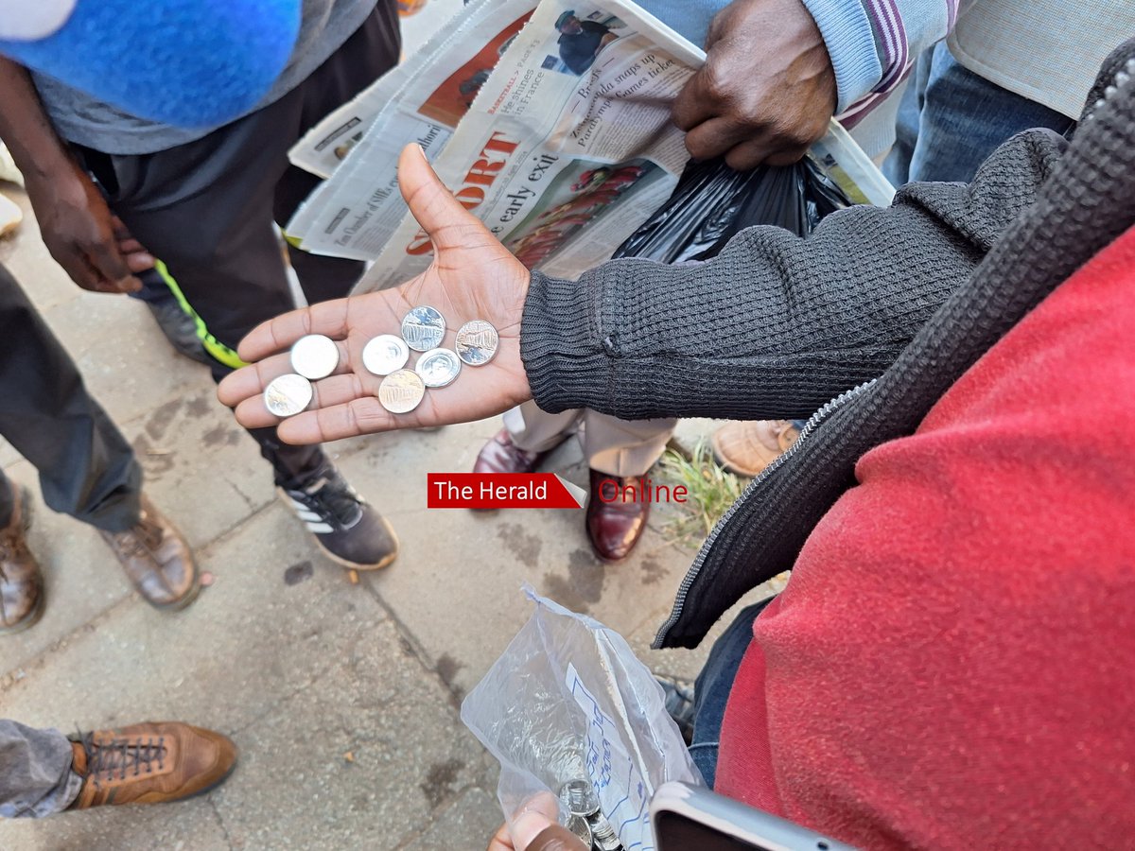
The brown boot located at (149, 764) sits 110 centimeters from the camera.
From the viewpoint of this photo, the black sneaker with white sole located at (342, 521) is 132 centimeters away.
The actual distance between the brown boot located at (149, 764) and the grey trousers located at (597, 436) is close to 75 centimeters.
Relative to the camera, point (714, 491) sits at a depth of 144 centimeters.
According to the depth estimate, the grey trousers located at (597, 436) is 125 centimeters from the camera.
